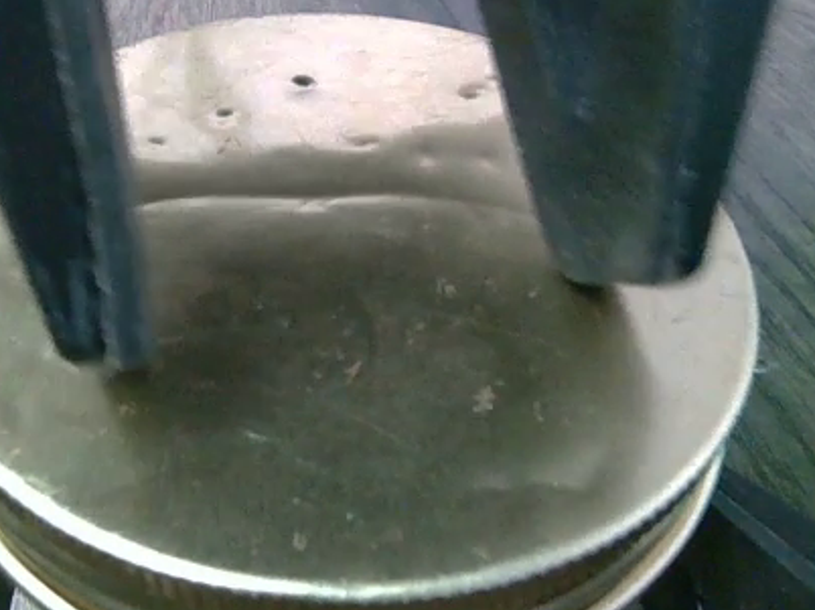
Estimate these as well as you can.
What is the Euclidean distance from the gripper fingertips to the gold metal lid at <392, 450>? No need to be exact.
roughly 4 centimeters
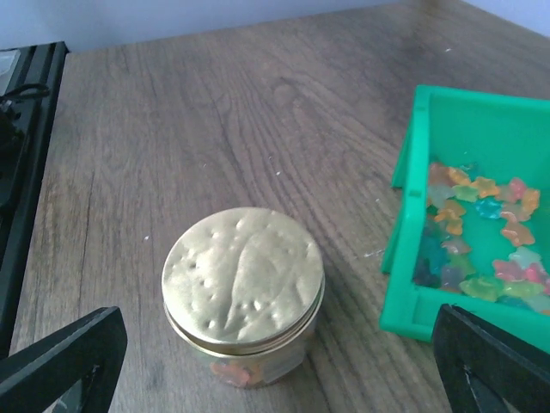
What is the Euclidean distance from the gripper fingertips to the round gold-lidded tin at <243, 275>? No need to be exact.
roughly 7 centimeters
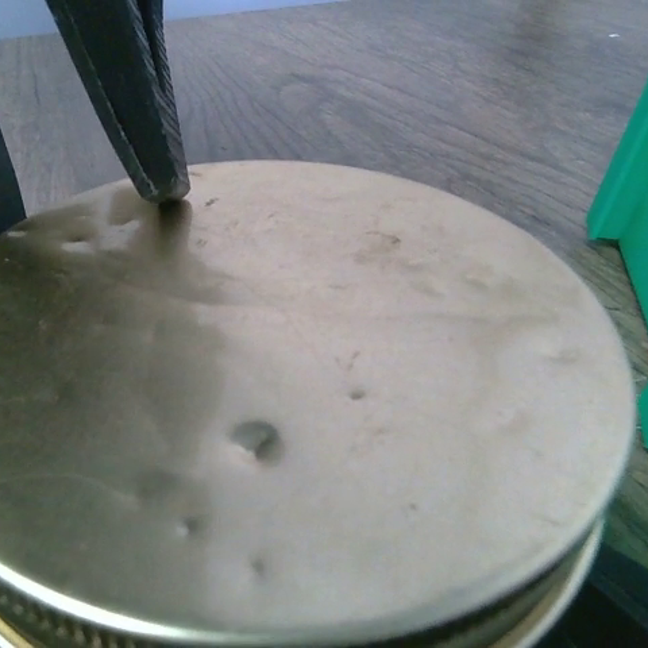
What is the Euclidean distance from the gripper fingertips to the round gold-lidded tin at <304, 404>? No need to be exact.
roughly 5 centimeters
